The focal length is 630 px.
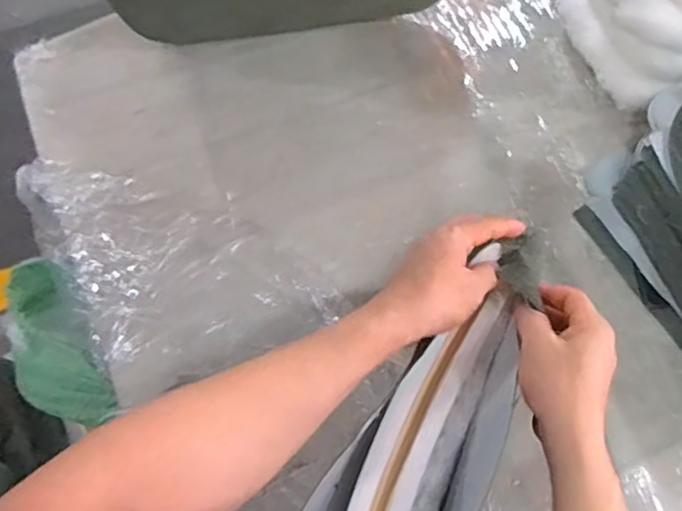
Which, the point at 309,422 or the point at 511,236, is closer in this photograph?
the point at 309,422

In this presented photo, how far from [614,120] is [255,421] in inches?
26.86

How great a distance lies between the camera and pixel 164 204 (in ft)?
2.843

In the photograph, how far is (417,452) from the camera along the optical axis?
490mm

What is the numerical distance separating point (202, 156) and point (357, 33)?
301 mm

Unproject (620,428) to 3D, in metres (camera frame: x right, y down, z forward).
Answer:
(0.328, 0.204, 0.687)

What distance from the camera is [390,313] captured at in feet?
1.566

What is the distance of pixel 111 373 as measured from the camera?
77.9 centimetres

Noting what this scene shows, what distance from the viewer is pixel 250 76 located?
38.18 inches

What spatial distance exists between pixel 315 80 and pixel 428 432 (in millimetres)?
609

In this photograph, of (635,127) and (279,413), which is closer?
(279,413)

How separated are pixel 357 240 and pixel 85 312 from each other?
1.099 ft

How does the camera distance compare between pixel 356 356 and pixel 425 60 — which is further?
pixel 425 60

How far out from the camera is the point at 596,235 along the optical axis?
0.790 meters

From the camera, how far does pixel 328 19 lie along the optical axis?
3.219 feet

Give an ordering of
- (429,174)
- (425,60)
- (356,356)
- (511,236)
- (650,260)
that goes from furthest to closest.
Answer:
(425,60)
(429,174)
(650,260)
(511,236)
(356,356)

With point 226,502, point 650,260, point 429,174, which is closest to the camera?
point 226,502

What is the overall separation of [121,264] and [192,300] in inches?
3.96

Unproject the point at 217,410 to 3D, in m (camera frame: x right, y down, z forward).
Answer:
(-0.076, 0.100, 0.415)

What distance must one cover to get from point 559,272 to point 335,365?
421mm

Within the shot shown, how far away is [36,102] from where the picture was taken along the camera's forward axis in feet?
3.232

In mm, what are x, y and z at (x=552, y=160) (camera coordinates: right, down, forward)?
(286, -128, 830)

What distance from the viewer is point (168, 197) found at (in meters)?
0.869
